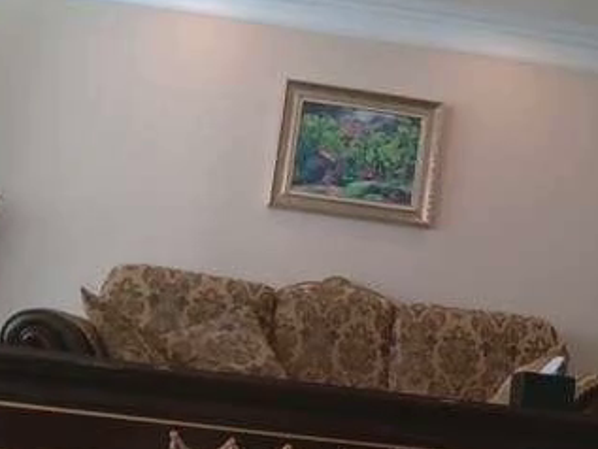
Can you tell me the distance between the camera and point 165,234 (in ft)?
11.794

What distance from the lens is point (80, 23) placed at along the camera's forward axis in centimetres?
384.1

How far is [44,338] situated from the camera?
2562 mm

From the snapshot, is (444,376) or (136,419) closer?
(136,419)

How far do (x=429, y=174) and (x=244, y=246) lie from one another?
95.9cm

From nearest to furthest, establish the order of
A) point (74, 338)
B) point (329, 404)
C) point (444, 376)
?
point (329, 404), point (74, 338), point (444, 376)

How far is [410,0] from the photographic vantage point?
378.5 cm

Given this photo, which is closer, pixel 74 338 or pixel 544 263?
pixel 74 338

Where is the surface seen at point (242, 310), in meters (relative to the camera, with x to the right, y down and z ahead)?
(-0.236, 0.369, 3.172)

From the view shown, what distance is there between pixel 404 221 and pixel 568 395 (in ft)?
6.733

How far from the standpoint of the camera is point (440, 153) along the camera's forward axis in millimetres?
3632

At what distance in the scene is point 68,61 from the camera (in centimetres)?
379.8

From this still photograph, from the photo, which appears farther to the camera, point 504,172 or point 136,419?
point 504,172

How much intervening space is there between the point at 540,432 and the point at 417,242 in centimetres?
221.0

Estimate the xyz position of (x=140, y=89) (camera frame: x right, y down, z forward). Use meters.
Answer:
(-0.753, -0.642, 3.758)

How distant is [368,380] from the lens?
117.72 inches

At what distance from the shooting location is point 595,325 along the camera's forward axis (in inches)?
134.44

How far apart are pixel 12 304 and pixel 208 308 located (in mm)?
987

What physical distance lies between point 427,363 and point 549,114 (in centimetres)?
148.3

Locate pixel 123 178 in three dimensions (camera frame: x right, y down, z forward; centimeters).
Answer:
(-82.1, -21.1, 366.1)

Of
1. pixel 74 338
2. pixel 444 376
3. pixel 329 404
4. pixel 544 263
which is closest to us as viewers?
pixel 329 404

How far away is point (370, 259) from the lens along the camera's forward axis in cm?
353.9

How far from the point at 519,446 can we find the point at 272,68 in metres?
2.737
